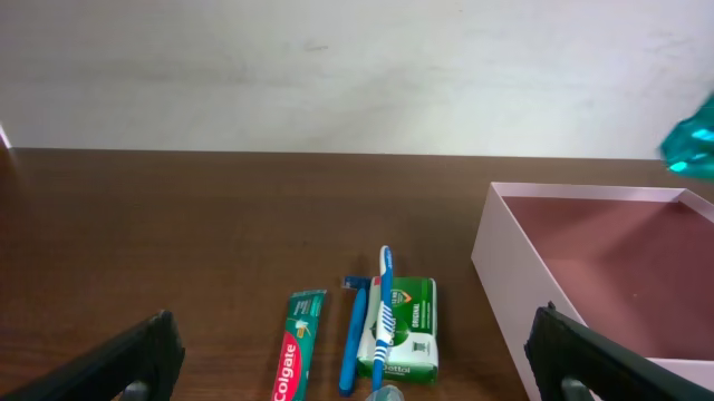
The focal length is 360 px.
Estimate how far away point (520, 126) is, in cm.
61.2
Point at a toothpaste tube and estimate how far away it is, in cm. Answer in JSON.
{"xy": [306, 301], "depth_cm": 31.1}
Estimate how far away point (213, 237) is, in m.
0.405
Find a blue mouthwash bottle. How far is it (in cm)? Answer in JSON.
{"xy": [687, 145], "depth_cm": 24.2}
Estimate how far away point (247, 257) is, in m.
0.377
